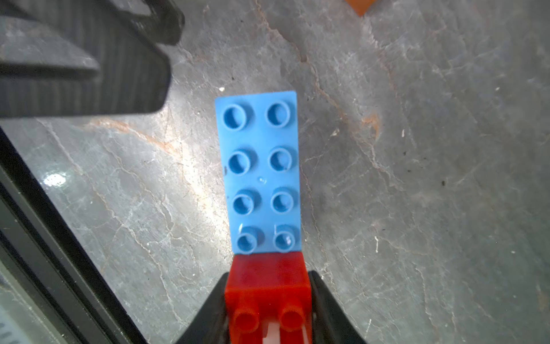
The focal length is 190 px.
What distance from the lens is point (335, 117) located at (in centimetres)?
14.8

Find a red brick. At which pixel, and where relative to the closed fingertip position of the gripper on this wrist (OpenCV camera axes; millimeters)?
[267, 280], offset (-2, -12, -21)

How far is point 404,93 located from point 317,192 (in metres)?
0.095

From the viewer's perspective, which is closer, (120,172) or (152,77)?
(152,77)

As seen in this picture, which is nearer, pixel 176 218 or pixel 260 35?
pixel 260 35

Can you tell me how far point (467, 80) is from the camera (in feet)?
0.466

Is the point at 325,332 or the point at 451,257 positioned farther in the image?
the point at 451,257

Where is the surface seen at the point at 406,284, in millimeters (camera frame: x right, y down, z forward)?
(129, 99, 181)

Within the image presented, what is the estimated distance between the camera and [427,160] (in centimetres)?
15.5

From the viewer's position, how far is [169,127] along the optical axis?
0.495 feet

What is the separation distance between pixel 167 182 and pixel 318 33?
0.516 ft

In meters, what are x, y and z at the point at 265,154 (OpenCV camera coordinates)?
(-0.002, -0.006, 0.077)

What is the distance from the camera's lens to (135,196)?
0.164 m

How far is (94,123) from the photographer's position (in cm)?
15.1

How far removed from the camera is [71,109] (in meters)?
0.048

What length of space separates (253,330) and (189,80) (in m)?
0.148

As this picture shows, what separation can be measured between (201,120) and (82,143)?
9.9 centimetres

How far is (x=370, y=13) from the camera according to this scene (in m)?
0.133
